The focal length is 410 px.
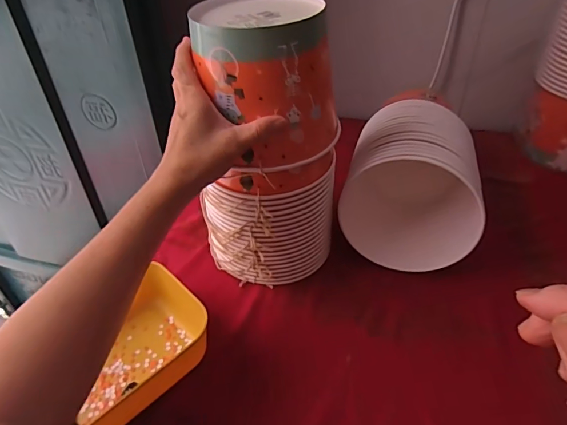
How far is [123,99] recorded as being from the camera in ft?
2.153

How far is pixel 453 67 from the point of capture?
0.766 metres

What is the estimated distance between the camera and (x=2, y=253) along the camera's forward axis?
1096 mm

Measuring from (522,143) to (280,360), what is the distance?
60.0cm

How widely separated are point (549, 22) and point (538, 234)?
361mm

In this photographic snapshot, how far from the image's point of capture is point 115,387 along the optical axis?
1.392 feet

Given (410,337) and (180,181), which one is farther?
(410,337)

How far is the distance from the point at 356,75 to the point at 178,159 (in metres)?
0.566

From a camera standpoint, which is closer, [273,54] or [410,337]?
[273,54]

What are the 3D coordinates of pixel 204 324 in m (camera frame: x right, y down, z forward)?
(-0.082, 0.115, 0.423)

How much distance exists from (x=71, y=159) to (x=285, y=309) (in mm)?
542

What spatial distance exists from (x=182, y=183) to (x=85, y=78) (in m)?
0.430

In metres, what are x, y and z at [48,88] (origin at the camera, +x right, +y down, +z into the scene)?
(-0.398, -0.209, 0.682)

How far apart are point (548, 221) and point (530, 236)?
5.4 centimetres

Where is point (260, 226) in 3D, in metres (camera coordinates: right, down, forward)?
(-0.025, 0.015, 0.451)

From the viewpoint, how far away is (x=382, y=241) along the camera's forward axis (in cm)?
55.5

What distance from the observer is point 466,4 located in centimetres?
69.9

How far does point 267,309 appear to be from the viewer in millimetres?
498

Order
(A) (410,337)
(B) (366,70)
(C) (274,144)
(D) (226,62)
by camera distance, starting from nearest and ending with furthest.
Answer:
1. (D) (226,62)
2. (C) (274,144)
3. (A) (410,337)
4. (B) (366,70)

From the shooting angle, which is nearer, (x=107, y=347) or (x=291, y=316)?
(x=107, y=347)

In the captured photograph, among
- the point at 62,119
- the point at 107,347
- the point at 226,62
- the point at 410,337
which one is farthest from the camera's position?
the point at 62,119

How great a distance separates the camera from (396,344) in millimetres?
451

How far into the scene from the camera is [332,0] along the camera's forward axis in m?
0.761
